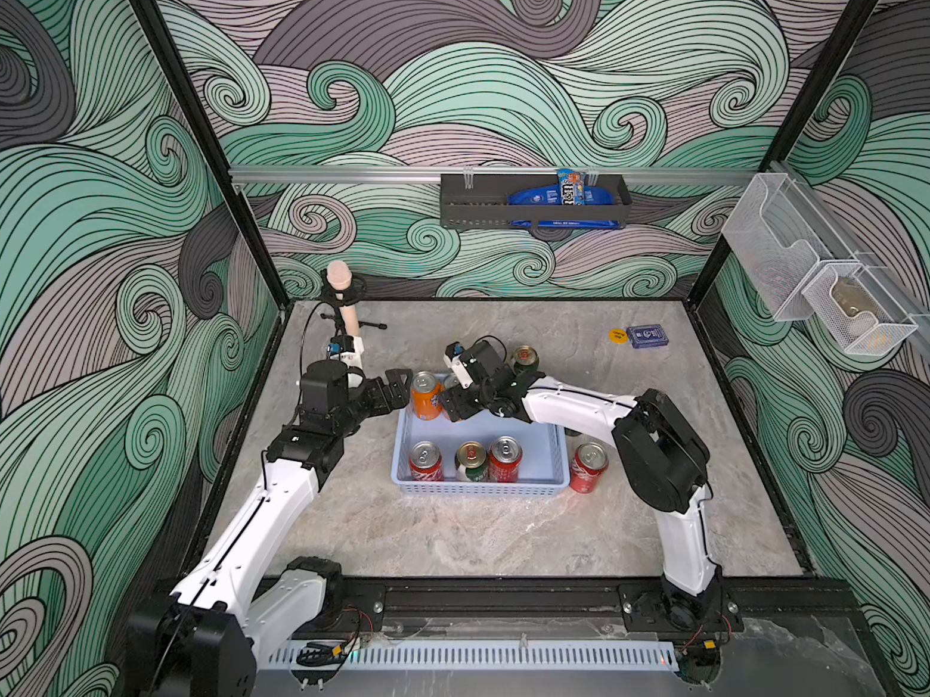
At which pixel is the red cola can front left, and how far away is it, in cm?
(425, 458), 80.9 cm
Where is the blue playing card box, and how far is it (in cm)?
(651, 335), 113.3 cm
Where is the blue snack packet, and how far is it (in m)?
(572, 187), 0.919 m
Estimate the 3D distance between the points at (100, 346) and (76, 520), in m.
0.251
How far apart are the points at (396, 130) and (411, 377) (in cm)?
53.0
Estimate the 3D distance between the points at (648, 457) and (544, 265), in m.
0.768
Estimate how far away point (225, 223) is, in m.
1.003
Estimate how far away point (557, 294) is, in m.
1.265
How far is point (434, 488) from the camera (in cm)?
84.3
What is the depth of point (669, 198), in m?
1.032
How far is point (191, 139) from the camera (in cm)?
88.2
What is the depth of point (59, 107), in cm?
59.7
